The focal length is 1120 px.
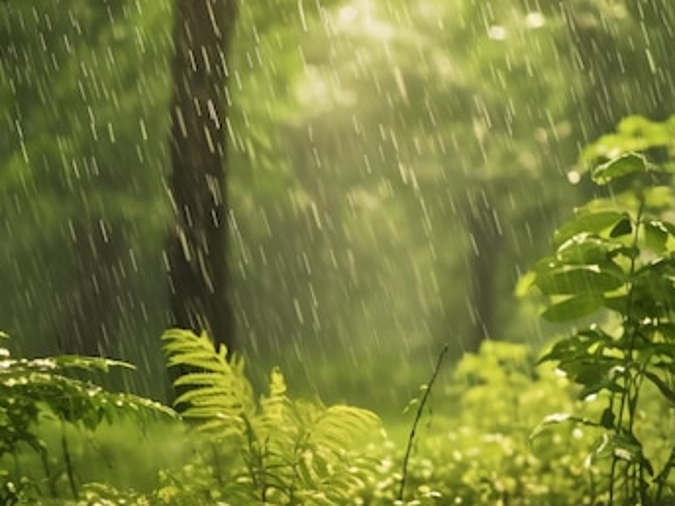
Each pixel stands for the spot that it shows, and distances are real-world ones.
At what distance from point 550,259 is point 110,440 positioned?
23.1ft

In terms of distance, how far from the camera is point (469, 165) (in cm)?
2441

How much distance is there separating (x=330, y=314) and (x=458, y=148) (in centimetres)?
2187

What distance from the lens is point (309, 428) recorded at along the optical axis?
6.02m

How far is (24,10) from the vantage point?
13636 millimetres

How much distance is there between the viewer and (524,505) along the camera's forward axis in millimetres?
7664

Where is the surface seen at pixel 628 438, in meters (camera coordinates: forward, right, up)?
(5.47, 1.46, -0.93)

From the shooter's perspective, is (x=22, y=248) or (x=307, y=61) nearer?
(x=307, y=61)

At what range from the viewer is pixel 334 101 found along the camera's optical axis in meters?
22.5

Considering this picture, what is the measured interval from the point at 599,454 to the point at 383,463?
73.3 inches

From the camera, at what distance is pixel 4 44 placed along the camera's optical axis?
14253 mm

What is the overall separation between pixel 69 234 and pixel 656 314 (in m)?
17.4

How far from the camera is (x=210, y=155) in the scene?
34.5ft

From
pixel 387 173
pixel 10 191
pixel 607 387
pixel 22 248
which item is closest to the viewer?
pixel 607 387

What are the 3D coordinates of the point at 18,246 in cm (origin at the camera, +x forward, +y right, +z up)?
(2490, -686, 13)

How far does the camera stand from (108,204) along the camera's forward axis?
58.6 feet

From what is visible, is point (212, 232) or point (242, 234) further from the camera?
point (242, 234)

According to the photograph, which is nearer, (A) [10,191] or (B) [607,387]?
(B) [607,387]

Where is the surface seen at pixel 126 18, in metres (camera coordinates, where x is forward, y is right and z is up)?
(13.57, -2.46, 2.74)

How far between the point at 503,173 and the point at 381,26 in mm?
5213

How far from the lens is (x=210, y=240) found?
10.5m

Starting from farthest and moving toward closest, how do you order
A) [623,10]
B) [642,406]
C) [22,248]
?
[22,248] > [623,10] > [642,406]

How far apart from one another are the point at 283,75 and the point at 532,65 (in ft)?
19.1
